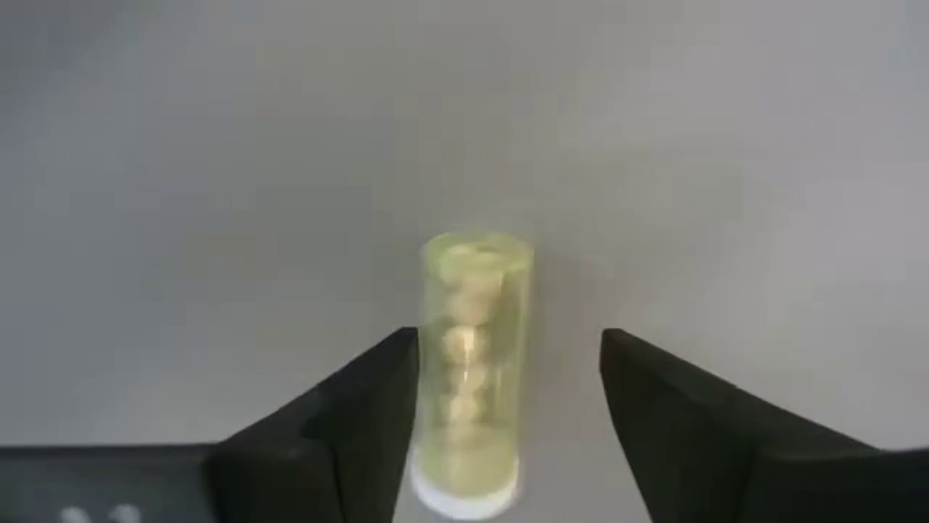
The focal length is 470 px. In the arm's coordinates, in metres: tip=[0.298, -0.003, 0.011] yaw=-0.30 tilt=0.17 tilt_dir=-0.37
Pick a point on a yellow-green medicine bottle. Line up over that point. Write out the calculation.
Yellow-green medicine bottle: pixel (472, 362)
Going straight down, the gripper lands at: (502, 328)
Offset right in the picture: about -0.008 m
Offset up in the picture: about -0.009 m
Picture right, in the arm's axes = (cos(yaw), sin(yaw)) = (cos(-0.30), sin(-0.30)) = (0.955, -0.296)
Picture up, in the arm's axes = (-sin(yaw), cos(yaw)) = (0.296, 0.955)
Move = offset right * picture right + offset up * picture up = -0.008 * (0.955, -0.296) + (-0.009) * (0.296, 0.955) = (-0.010, -0.006) m
Target = tip + move = (0.298, -0.003) + (-0.010, -0.006) = (0.288, -0.009) m
Length of the move = sqrt((-0.010)^2 + (-0.006)^2) = 0.012 m
Lined up to begin with (within 0.02 m)? 0.012 < 0.02, so yes
